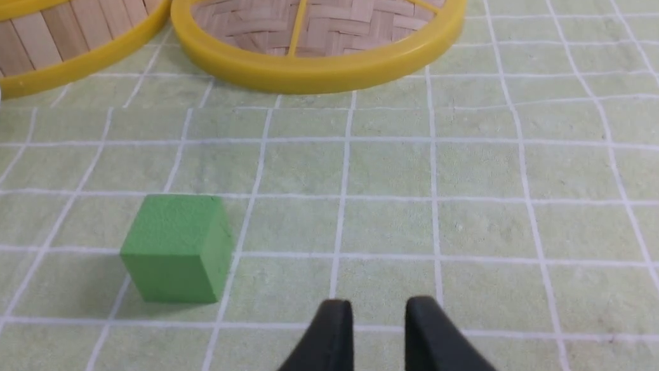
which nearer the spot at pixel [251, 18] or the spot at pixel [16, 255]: spot at pixel [16, 255]
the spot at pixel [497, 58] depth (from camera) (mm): 399
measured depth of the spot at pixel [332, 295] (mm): 262
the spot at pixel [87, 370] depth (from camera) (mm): 244
